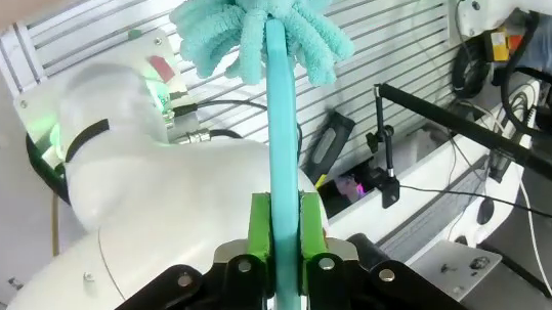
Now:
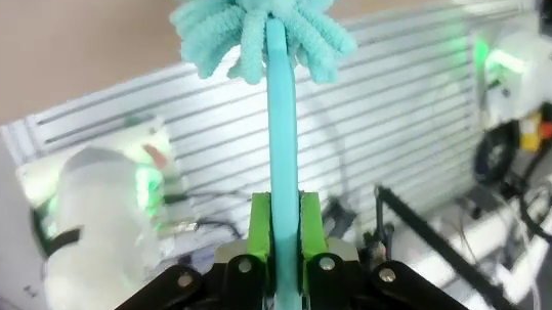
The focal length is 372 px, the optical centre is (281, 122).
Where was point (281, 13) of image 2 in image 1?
moved
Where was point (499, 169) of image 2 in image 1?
[474, 82]
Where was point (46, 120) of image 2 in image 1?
[44, 42]
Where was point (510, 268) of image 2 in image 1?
[496, 178]
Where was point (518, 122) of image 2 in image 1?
[490, 33]
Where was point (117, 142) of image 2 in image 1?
[120, 56]
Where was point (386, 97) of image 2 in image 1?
[371, 8]
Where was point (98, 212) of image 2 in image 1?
[119, 111]
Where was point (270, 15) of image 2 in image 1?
moved
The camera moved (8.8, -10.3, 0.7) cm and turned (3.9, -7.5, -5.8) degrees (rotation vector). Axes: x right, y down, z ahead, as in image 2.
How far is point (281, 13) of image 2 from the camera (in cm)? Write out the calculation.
Same point in image 1: it moved, so can't triangulate
Depth by eye ≈ 11.3 cm
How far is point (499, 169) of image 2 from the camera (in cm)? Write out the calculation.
Same point in image 1: (474, 82)
Lens distortion: too large to triangulate
Depth by eye ≈ 79.9 cm
